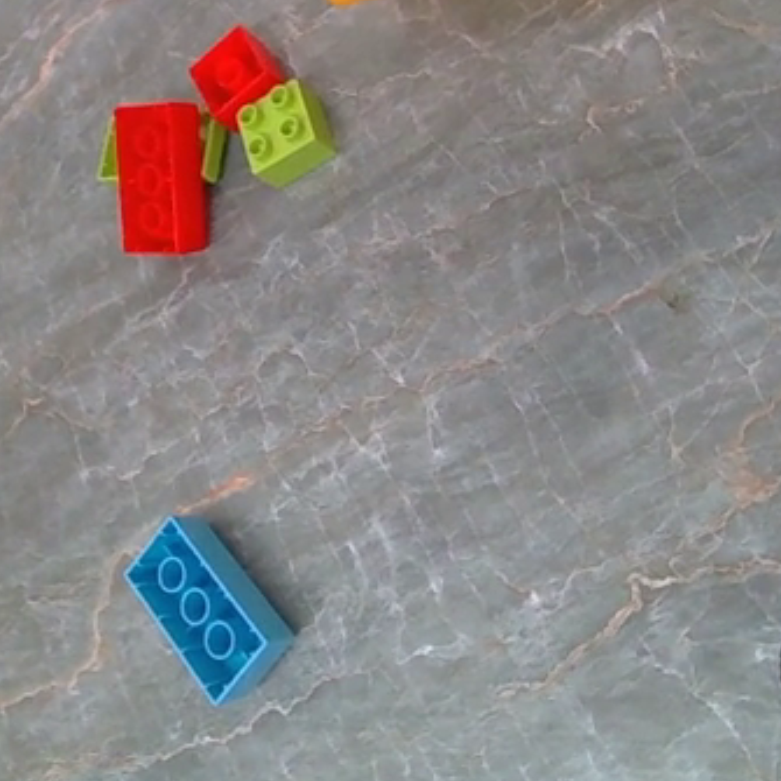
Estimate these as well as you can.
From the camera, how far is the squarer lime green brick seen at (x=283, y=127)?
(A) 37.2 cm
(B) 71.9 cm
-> (A) 37.2 cm
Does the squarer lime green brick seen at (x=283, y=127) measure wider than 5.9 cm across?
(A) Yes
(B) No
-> (B) No
